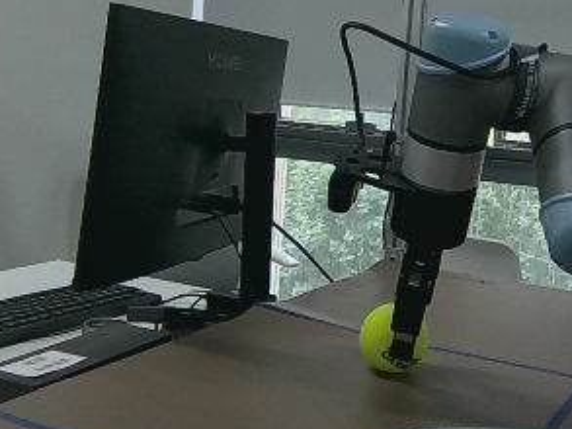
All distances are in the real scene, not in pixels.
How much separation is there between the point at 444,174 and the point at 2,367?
50.0 centimetres

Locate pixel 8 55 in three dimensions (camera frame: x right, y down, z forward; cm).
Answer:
(-66.7, -38.8, 226.2)

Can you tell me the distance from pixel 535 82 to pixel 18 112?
179.9 centimetres

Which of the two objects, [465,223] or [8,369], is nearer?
[465,223]

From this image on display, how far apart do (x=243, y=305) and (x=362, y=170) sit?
0.46 metres

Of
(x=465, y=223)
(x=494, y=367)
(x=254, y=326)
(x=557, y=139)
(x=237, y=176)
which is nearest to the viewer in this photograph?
(x=557, y=139)

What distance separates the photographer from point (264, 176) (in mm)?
1200

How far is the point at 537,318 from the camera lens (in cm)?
112.1

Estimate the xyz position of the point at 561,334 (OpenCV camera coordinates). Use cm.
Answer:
(32.5, 14.3, 105.6)

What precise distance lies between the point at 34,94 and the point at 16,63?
0.10 meters

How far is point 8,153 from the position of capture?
7.586 feet

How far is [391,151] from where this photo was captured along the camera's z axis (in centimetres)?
85.2

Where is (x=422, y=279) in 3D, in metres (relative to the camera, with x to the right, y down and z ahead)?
(0.123, 0.059, 0.816)

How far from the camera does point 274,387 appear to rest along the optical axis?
2.750 ft

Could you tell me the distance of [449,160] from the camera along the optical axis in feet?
2.51

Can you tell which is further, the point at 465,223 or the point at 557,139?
the point at 465,223

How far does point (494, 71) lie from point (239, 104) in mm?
616

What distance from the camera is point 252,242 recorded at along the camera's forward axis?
3.974ft

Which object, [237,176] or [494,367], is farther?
[237,176]

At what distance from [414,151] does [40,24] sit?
1.77m

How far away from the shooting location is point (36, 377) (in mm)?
943

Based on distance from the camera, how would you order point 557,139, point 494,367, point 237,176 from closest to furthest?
point 557,139, point 494,367, point 237,176

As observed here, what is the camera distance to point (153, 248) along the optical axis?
44.24 inches
